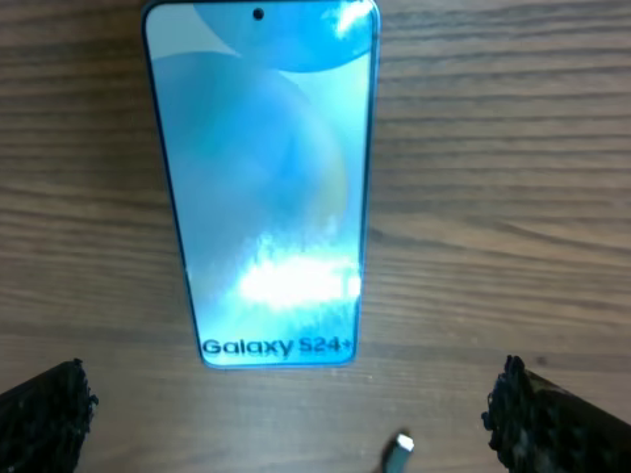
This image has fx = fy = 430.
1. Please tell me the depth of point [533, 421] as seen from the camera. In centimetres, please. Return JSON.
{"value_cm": 8.6}
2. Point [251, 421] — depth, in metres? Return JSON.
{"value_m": 0.237}
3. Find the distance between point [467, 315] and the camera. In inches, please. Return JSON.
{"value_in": 8.2}
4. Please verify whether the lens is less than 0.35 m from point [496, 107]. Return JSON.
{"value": true}
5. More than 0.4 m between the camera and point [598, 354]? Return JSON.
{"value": false}
